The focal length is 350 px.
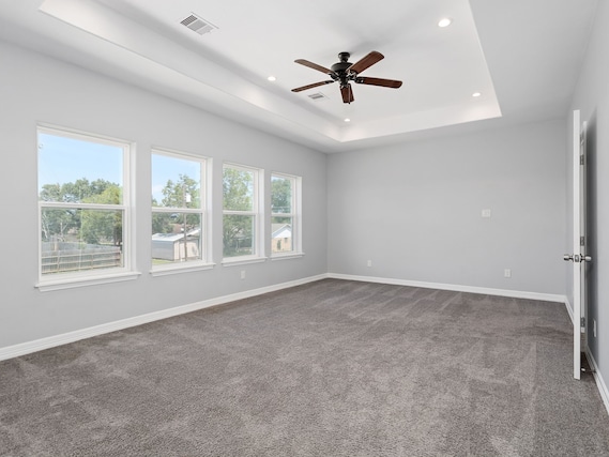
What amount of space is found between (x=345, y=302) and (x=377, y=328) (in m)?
1.26

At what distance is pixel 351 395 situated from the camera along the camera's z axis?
7.62 ft

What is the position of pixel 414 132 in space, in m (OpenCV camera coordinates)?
(1.79, -1.56, 5.60)

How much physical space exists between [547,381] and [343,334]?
177 cm

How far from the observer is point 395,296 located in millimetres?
5370

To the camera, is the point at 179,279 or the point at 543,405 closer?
the point at 543,405

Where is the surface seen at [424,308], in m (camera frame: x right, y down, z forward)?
(1.61, 1.07, 4.61)

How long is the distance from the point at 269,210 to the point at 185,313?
2.18m

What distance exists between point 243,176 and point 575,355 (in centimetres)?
463

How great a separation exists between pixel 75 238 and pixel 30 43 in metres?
1.79

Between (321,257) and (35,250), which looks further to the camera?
(321,257)

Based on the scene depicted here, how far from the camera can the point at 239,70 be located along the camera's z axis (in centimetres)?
411

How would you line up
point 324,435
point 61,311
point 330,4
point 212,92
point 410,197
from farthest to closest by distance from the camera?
point 410,197 → point 212,92 → point 61,311 → point 330,4 → point 324,435

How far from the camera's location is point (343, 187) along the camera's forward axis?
711 cm

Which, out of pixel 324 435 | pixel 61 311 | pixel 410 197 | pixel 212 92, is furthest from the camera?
pixel 410 197

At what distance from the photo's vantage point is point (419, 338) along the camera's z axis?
343 cm

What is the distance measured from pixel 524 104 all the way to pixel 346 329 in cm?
362

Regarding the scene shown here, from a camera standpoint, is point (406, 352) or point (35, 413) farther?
point (406, 352)

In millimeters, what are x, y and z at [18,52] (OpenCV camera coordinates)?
(-2503, -1540, 3145)

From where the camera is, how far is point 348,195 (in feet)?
23.1

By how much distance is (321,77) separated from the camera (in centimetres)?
426

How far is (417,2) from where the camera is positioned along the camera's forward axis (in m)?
2.76

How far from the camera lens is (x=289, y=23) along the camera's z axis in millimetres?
3123
